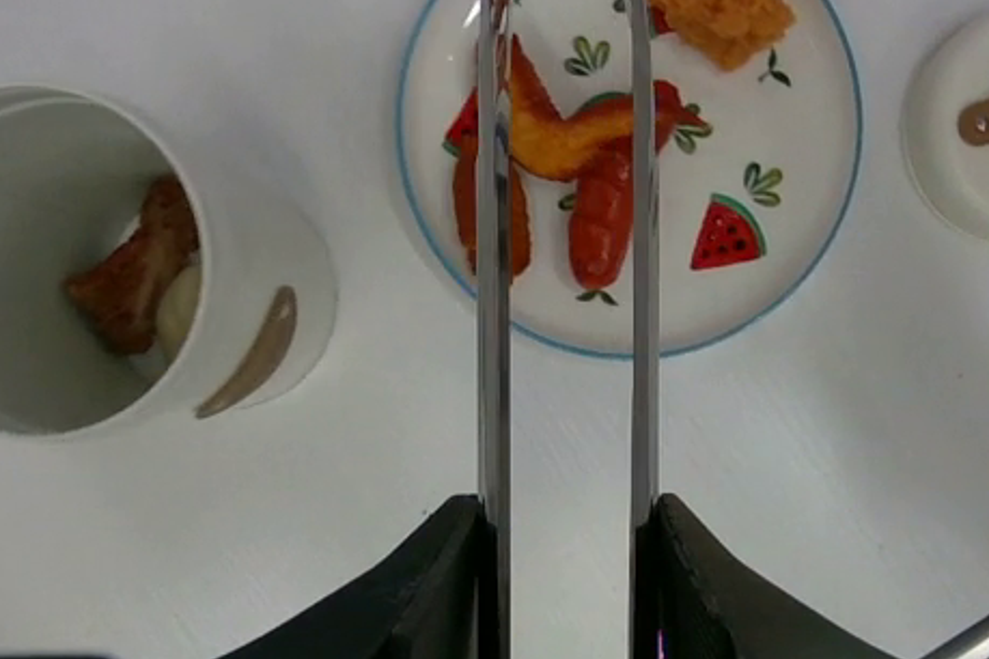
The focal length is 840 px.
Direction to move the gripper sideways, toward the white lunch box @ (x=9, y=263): left.
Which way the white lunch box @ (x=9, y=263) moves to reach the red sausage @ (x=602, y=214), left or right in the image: right.
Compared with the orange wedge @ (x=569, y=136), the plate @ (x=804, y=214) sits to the right in the photo.
